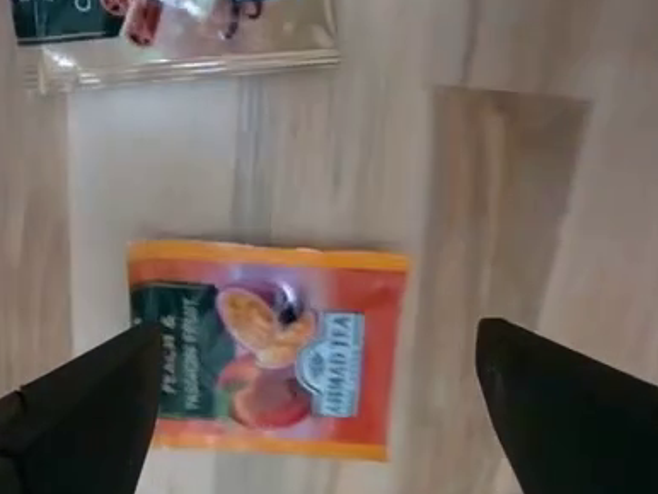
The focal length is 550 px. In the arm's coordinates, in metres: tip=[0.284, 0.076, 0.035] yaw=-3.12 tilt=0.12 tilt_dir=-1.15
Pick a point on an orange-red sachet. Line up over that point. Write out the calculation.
Orange-red sachet: pixel (268, 350)
Going straight down, the gripper lands at: (318, 286)
Offset right in the image ≈ -0.014 m
Offset up in the image ≈ -0.019 m
Image right, in the arm's axes = (cos(yaw), sin(yaw)) = (cos(-3.12), sin(-3.12)) = (-1.000, -0.022)
Image up, in the arm's axes = (-sin(yaw), cos(yaw)) = (0.022, -1.000)
Move = offset right * image right + offset up * image up = -0.014 * (-1.000, -0.022) + (-0.019) * (0.022, -1.000) = (0.014, 0.019) m
New position = tip + move = (0.284, 0.076) + (0.014, 0.019) = (0.298, 0.095) m
Distance to move = sqrt(0.014^2 + 0.019^2) = 0.024 m
Lined up before the move (within 0.02 m)? 0.024 >= 0.02, so no
